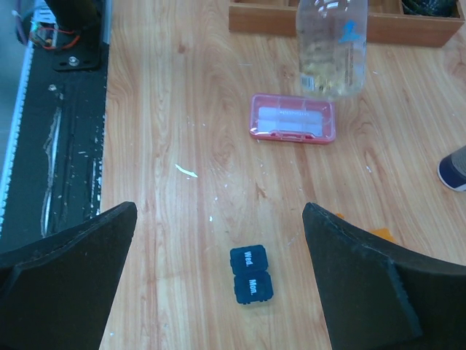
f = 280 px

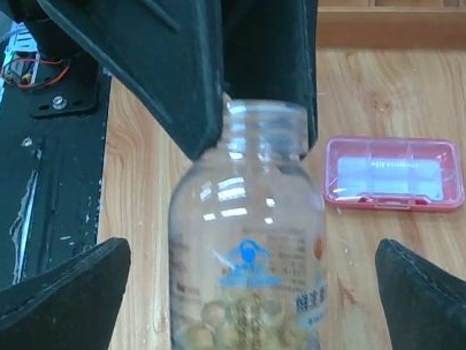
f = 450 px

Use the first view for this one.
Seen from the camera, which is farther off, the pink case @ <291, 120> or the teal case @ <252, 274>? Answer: The pink case
